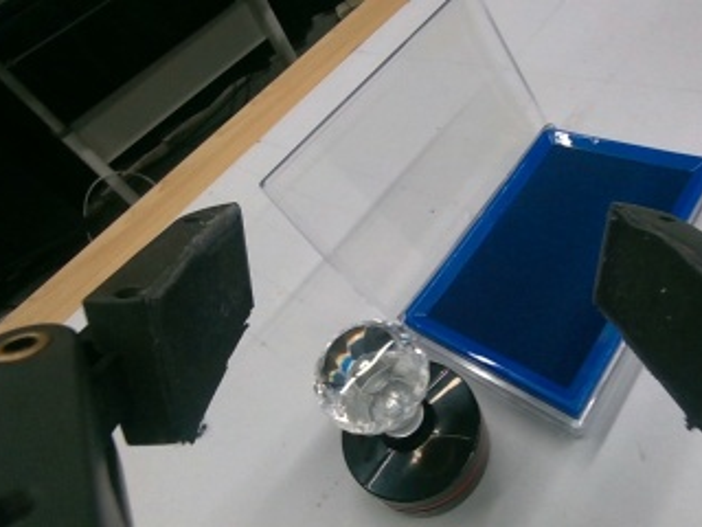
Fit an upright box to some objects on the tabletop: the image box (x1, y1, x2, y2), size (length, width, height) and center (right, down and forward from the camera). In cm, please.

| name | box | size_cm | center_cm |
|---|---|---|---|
| stamp with crystal handle | [314, 321, 489, 516] | [5.0, 3.9, 7.2] | [1.9, 5.5, 15.6] |

